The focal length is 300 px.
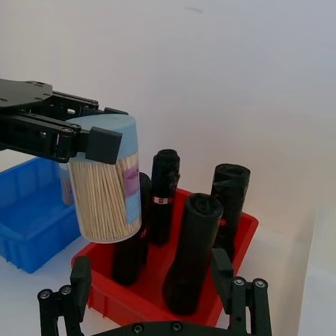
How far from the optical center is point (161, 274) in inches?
17.19

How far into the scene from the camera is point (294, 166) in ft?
1.67

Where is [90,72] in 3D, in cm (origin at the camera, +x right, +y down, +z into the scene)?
(-17.2, -21.2, 63.9)

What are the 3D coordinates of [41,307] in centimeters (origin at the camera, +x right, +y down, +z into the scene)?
(-5.8, 6.4, 13.1)

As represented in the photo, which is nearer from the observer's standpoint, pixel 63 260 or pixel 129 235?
pixel 129 235

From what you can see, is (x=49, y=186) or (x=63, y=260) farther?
(x=49, y=186)

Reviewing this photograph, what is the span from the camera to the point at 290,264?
0.49m

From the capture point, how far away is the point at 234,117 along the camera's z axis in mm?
526

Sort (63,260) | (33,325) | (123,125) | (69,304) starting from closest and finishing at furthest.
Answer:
(69,304) < (123,125) < (33,325) < (63,260)

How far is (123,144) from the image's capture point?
180 millimetres

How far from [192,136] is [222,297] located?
1.477 ft

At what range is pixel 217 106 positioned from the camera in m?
0.53

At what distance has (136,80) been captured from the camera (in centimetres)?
59.1

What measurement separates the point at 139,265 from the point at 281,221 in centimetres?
29.3

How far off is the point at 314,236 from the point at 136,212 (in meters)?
0.34

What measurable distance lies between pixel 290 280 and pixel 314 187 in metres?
0.16

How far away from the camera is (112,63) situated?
604 millimetres

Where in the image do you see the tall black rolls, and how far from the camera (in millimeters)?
(194, 251), 328 millimeters
